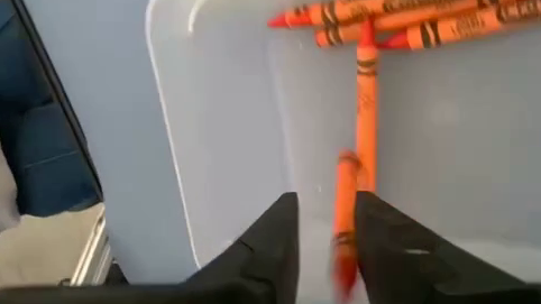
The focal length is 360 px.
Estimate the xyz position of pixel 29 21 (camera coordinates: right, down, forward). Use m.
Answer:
(-0.202, -0.110, 0.316)

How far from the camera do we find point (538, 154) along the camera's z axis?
0.13 m

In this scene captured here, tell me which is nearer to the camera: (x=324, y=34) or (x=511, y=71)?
(x=511, y=71)

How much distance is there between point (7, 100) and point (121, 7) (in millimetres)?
598

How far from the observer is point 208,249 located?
271 mm

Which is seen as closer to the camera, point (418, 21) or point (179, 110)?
point (418, 21)

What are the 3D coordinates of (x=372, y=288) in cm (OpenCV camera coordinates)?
(2.5, 3.4, 8.8)

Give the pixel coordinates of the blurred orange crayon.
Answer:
[345,219]

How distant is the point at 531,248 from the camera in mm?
140

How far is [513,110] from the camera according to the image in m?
0.13

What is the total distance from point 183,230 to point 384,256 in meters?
0.23

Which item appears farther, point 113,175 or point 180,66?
point 113,175

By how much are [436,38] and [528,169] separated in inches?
2.44

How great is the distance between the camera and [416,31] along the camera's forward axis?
0.14 meters

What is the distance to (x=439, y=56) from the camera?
143 mm

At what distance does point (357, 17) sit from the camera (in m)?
0.15

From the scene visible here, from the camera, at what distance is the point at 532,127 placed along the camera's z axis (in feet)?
0.43

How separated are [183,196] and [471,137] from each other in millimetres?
196
